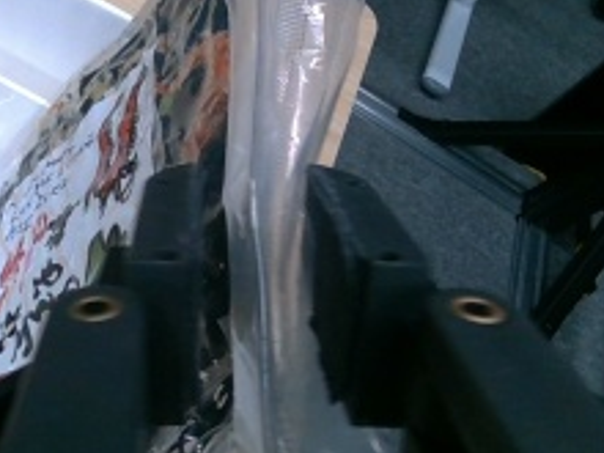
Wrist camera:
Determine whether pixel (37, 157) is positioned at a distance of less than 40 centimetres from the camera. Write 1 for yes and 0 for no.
1
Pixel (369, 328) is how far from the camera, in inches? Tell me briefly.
The distance between the lens and pixel (369, 328) is 3.1 inches.
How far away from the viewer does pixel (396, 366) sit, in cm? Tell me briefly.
Pixel (396, 366) appears at a camera distance of 8.2 centimetres.
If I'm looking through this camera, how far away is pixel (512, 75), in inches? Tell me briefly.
The range from the camera to pixel (512, 75) is 61.4 inches.
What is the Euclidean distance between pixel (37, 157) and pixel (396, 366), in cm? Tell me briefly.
Measured in 3D, the distance from pixel (37, 157) to pixel (396, 366) is 17.7 centimetres.
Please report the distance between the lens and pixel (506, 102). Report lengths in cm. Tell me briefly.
In this image, the depth of pixel (506, 102) is roughly 150.1 centimetres.
